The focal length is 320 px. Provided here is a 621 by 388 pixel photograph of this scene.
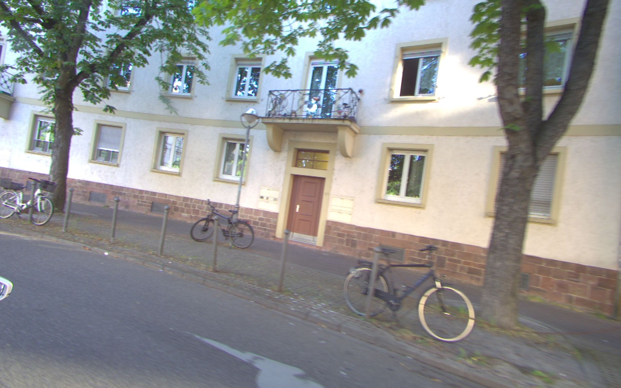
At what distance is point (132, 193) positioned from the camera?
13199 mm

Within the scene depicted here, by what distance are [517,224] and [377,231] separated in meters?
4.91

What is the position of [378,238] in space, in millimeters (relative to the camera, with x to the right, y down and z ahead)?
(2000, 1033, 9595)

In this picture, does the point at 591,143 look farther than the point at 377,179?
No

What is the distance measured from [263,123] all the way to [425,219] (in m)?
5.93

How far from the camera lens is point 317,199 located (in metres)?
10.9

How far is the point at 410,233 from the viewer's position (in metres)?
9.21

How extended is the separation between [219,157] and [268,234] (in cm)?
356

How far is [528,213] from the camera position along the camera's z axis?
4.85 m

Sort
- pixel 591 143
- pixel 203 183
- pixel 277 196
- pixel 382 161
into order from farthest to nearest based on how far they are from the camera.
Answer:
pixel 203 183
pixel 277 196
pixel 382 161
pixel 591 143

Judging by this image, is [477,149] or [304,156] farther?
[304,156]

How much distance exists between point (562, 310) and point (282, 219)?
26.0 ft

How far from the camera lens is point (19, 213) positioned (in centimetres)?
801

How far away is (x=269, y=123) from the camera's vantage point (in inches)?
419

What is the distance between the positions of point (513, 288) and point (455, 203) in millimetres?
4086

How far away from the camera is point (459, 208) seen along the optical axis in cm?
859

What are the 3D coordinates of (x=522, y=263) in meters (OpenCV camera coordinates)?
(3.22, 0.90, 4.88)

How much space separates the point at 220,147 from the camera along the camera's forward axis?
40.4 feet

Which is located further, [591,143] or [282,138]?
[282,138]

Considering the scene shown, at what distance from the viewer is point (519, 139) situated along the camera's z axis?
475 cm

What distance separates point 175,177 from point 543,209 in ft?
40.1

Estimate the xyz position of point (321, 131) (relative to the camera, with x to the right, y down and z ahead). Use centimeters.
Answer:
(34, -228, 1065)

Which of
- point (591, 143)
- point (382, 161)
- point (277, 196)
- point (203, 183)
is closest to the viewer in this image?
point (591, 143)
